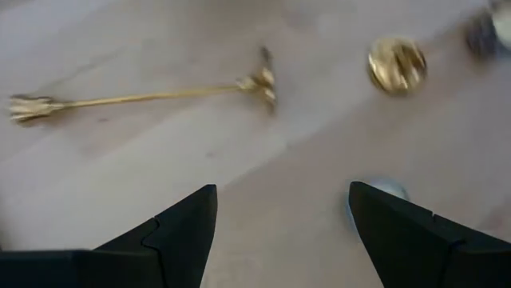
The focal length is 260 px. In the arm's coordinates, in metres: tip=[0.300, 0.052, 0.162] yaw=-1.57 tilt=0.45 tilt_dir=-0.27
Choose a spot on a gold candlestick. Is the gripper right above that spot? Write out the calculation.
Gold candlestick: pixel (30, 108)
Spot straight below the gripper: (248, 177)
Gap right in the picture ≈ -0.210 m
Gap up in the picture ≈ 0.068 m
Picture right, in the arm's axes = (cos(yaw), sin(yaw)) = (cos(-1.57), sin(-1.57)) = (0.001, -1.000)
Picture up, in the arm's axes = (-sin(yaw), cos(yaw)) = (1.000, 0.001)
Move = gap right · picture right + gap up · picture up = -0.210 · (0.001, -1.000) + 0.068 · (1.000, 0.001) = (0.068, 0.210) m
New position = tip + move = (0.300, 0.052) + (0.068, 0.210) = (0.368, 0.262) m
Distance to move = √(0.068² + 0.210²) = 0.221 m
Lined up (within 0.02 m)? 0.221 ≥ 0.02, so no
